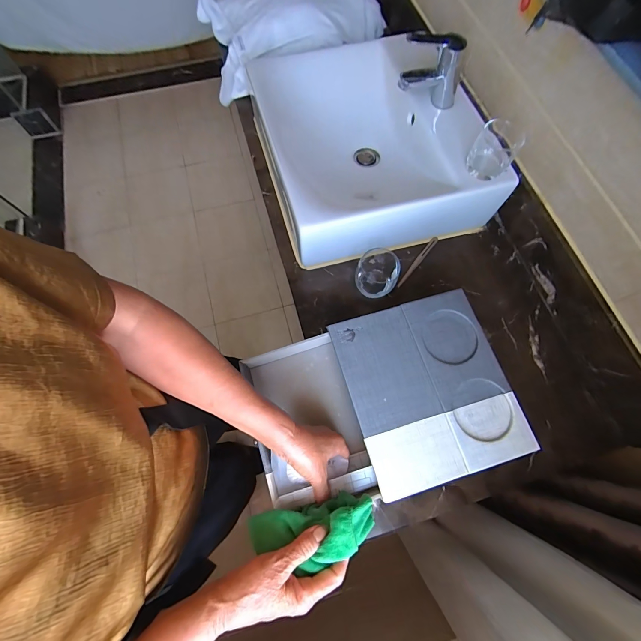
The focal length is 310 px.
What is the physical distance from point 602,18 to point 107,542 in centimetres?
78.9

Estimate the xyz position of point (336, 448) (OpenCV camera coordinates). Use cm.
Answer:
(2.1, 16.6, 40.4)

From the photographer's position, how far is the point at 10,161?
147.1 cm

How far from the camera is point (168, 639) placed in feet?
0.958

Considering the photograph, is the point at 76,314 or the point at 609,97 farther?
the point at 609,97

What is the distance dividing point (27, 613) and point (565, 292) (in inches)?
31.15

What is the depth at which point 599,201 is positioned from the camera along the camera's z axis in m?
0.532

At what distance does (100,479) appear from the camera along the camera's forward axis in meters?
0.219

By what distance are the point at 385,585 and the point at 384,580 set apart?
2.7 centimetres

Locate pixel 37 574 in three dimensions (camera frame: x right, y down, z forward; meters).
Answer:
(-0.158, 0.142, 0.175)

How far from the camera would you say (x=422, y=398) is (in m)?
0.444

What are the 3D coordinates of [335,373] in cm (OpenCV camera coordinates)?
(2.5, 8.7, 51.4)

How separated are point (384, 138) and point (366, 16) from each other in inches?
17.50

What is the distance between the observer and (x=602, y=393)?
1.828 ft

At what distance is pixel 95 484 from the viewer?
21.5cm

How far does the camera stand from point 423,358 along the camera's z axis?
18.25 inches

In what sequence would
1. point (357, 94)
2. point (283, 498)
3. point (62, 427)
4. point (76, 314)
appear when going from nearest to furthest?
point (62, 427)
point (76, 314)
point (283, 498)
point (357, 94)

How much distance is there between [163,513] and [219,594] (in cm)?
10.1

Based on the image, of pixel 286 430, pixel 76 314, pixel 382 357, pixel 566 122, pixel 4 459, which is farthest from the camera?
pixel 566 122

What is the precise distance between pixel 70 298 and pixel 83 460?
0.121 m

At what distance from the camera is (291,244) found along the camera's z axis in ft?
2.193

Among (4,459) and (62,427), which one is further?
(62,427)

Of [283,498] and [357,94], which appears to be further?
[357,94]
